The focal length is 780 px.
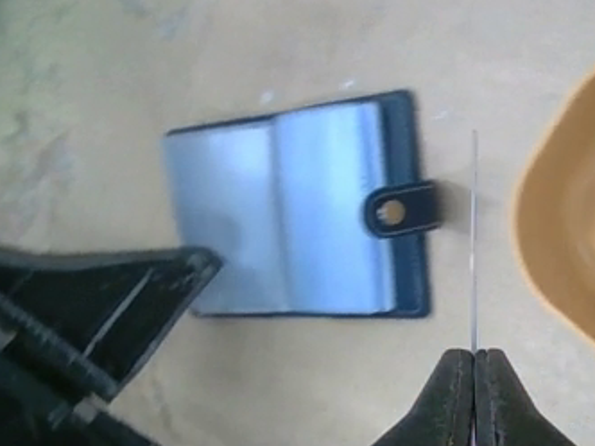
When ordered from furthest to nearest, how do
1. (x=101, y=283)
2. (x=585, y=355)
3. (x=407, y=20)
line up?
(x=101, y=283), (x=407, y=20), (x=585, y=355)

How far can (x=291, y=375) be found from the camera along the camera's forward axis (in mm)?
419

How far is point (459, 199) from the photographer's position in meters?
0.338

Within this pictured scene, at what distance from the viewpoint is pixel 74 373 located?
0.362 meters

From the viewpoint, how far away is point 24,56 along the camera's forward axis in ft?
1.879

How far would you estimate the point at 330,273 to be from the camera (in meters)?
0.377

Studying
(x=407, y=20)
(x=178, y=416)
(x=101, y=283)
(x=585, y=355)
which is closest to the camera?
(x=585, y=355)

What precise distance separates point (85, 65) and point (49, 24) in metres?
0.045

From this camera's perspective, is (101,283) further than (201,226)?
No

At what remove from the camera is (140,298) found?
387 millimetres

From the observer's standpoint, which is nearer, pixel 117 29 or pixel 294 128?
pixel 294 128

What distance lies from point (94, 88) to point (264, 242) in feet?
0.572

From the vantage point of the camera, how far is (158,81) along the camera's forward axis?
47.7 centimetres

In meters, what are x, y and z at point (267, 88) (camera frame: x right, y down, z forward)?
(-0.012, -0.068, 0.415)

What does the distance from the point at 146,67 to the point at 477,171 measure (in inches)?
9.12

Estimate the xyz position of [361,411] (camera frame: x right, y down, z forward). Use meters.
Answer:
(0.032, 0.094, 0.386)

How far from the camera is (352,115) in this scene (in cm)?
36.0

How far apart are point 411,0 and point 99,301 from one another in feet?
0.639

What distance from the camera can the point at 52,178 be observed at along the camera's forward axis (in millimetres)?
560

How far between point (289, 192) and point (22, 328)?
5.11 inches

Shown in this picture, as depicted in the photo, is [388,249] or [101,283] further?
[101,283]

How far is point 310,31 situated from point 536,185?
0.164 m

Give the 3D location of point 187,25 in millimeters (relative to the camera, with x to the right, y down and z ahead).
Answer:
(-56, -106, 456)
